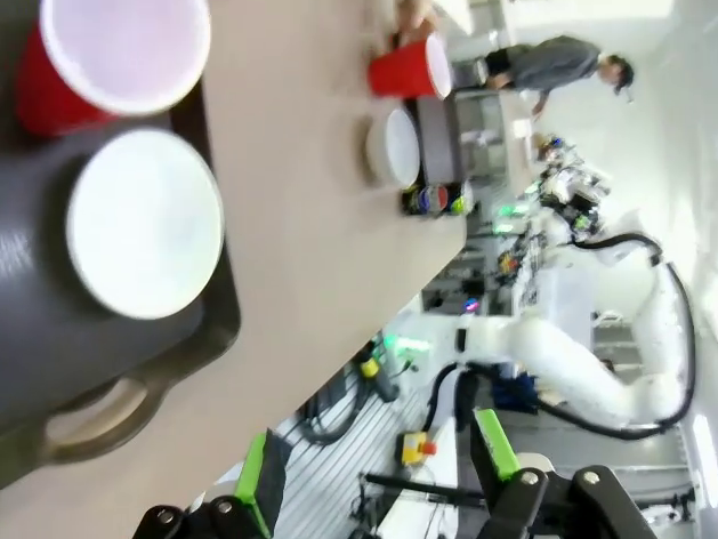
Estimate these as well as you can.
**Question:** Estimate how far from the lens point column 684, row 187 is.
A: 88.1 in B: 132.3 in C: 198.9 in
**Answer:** B

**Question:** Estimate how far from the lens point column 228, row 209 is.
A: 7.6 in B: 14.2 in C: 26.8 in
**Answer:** B

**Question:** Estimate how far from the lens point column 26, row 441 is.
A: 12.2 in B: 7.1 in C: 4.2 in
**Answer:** B

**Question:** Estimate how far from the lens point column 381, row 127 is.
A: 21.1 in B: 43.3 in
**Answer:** A

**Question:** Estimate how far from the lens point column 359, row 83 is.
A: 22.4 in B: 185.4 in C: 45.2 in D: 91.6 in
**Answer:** A

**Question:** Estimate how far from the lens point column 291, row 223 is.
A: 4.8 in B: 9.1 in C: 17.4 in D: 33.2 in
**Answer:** C

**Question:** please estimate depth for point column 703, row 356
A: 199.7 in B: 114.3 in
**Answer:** B

